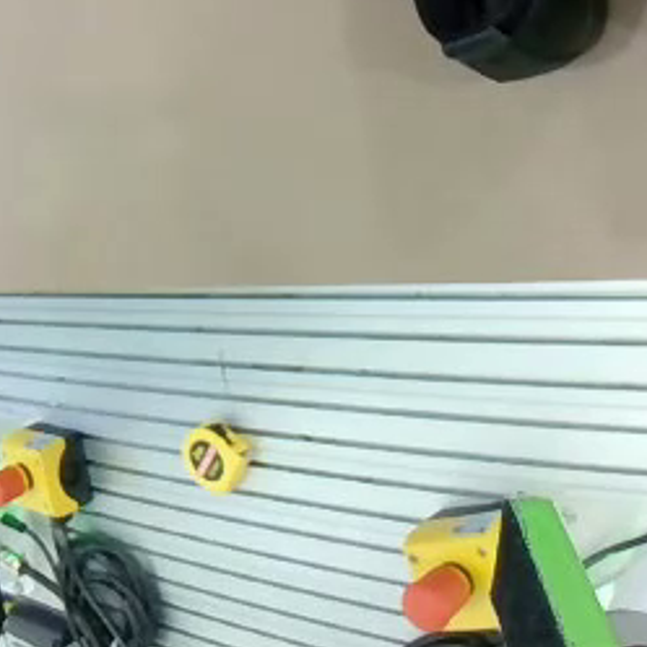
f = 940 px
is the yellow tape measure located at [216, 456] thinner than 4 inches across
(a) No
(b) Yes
(b)
